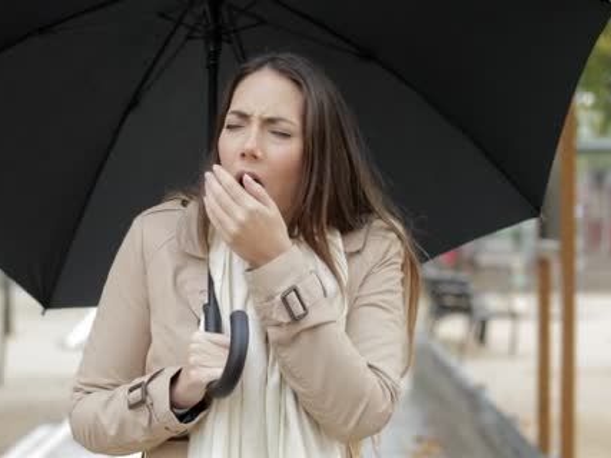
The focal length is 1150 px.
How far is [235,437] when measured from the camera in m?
1.70

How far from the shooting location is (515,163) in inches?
98.0

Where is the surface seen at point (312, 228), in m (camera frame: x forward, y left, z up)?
(1.78, -0.01, 0.00)

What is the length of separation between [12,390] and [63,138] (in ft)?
31.7

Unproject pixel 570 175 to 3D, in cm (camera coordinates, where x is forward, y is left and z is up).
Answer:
(606, -139, 28)

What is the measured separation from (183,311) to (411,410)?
7.54 m

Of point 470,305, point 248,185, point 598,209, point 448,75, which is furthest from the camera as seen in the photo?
point 598,209

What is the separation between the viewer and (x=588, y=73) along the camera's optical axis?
378 inches

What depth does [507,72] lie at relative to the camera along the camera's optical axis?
93.4 inches

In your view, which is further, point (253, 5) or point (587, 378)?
point (587, 378)

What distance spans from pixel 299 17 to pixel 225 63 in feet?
0.74

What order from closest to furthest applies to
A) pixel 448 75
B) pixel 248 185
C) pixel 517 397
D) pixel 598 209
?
pixel 248 185 → pixel 448 75 → pixel 517 397 → pixel 598 209

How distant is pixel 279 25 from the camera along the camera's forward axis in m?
2.43

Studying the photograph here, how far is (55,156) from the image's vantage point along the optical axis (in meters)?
2.44

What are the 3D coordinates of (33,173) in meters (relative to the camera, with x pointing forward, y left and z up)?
(2.42, 0.58, 0.12)

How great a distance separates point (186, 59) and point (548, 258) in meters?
4.56

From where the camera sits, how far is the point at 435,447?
7387 mm

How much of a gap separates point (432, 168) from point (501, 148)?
0.50 feet

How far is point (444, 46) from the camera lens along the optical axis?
234cm

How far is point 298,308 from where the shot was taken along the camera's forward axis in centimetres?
155

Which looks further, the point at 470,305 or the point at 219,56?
the point at 470,305

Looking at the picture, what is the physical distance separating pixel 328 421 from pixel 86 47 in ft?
3.84

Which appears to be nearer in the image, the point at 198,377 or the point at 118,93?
the point at 198,377
